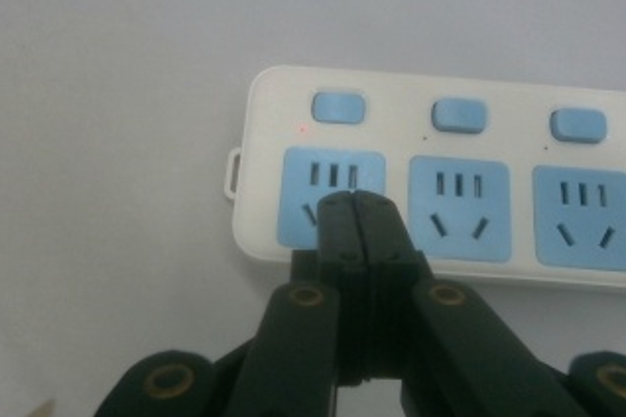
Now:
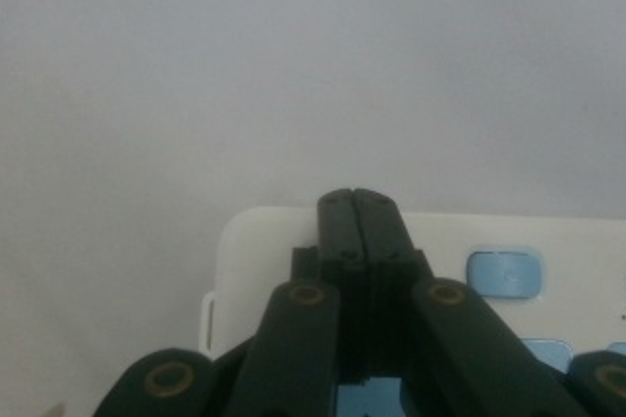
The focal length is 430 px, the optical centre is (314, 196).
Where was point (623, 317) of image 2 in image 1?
[545, 148]
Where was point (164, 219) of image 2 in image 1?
[202, 100]
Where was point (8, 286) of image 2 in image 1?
[75, 145]
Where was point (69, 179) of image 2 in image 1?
[129, 69]
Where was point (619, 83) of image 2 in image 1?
[554, 18]
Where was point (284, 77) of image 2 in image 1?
[300, 4]
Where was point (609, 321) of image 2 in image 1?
[536, 151]
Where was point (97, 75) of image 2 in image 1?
out of view
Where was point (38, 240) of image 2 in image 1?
[101, 112]
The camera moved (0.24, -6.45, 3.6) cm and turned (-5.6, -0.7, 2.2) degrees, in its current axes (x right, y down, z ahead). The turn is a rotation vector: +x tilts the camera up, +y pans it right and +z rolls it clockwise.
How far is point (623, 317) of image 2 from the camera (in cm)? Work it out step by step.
Same point in image 1: (545, 148)
Lens distortion: small
Corrected for the turn = (545, 148) rotated by (5.6, 0.7, -2.2) degrees = (553, 95)
Parallax in y = 95 - 317 = -222 px
Pixels from centre = 95 - 196 = -101 px
Depth = (focal length · move down - pixels from centre · move ahead) / parallax = (430 · (-6.45) - (-101) · 3.6) / (-222) = (-2773.5 - (-363.6)) / (-222) = -2409.9 / (-222) = 10.9 cm
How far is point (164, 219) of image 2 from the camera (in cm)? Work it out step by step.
Same point in image 1: (202, 100)
Lens distortion: small
Corrected for the turn = (202, 100) rotated by (5.6, 0.7, -2.2) degrees = (200, 60)
Parallax in y = 60 - 219 = -159 px
Pixels from centre = 60 - 196 = -136 px
Depth = (focal length · move down - pixels from centre · move ahead) / parallax = (430 · (-6.45) - (-136) · 3.6) / (-159) = (-2773.5 - (-489.6)) / (-159) = -2283.9 / (-159) = 14.4 cm
